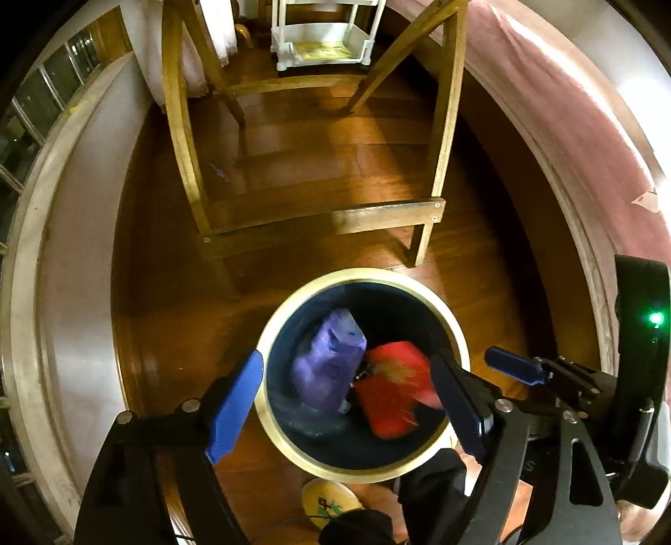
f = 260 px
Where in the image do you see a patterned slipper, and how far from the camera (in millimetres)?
(331, 499), 372 millimeters
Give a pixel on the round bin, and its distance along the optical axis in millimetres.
(293, 302), 257 millimeters
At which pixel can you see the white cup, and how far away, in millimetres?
I don't see the white cup anywhere in the frame.
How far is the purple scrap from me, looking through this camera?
563 millimeters.
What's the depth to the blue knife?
The camera can't see the blue knife from here.
